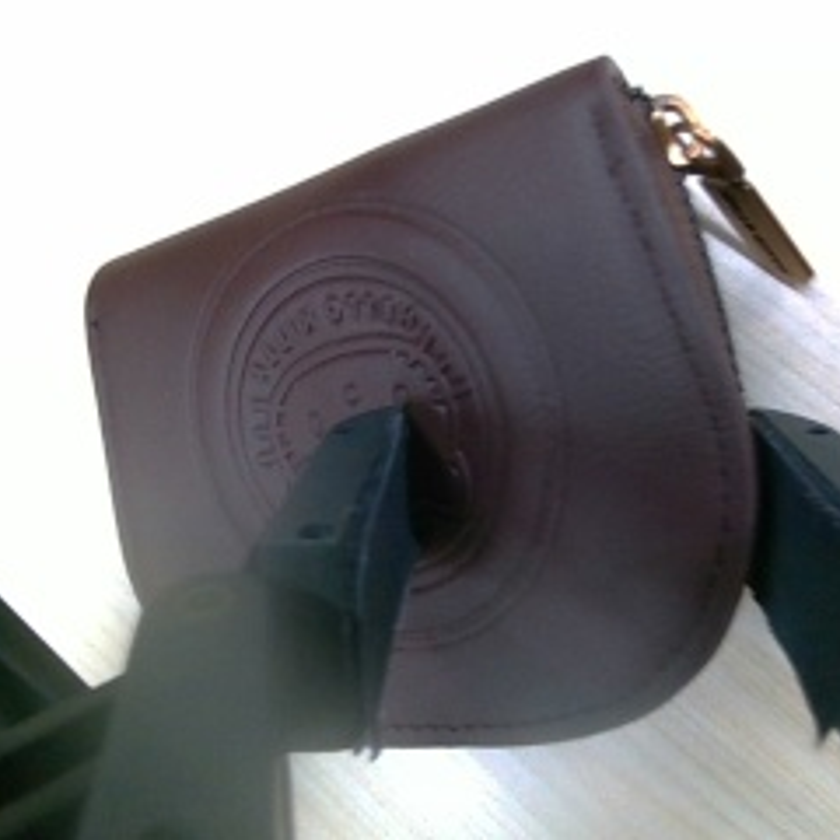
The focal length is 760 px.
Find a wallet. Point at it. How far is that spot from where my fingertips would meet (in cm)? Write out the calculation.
Where the fingertips would meet: pixel (566, 463), depth ≈ 11.2 cm
Wallet: pixel (467, 281), depth ≈ 9.1 cm
Forward = object depth - fingertip depth = 9.1 - 11.2 = -2.1 cm
Right of the fingertips ≈ -1.4 cm
Down from the fingertips ≈ -2.3 cm
Straight-line distance = √(forward² + right² + down²) = √((-2.1)² + (-1.4)² + (-2.3)²) = 3.4 cm
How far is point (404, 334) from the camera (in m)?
0.095
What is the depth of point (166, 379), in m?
0.117
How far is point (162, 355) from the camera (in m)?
0.114
